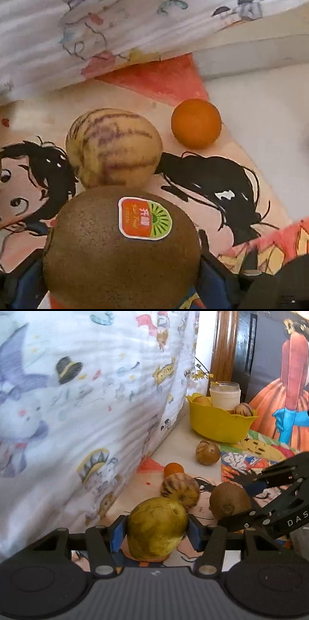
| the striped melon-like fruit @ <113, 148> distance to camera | 7.4in |
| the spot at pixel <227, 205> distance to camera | 8.2in |
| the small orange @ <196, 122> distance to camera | 9.0in |
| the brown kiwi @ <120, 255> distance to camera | 4.5in |
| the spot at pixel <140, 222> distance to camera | 4.8in |
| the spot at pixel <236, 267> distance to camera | 7.1in |
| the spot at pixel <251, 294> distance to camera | 3.4in |
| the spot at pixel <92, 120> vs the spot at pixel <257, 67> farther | The spot at pixel <257, 67> |
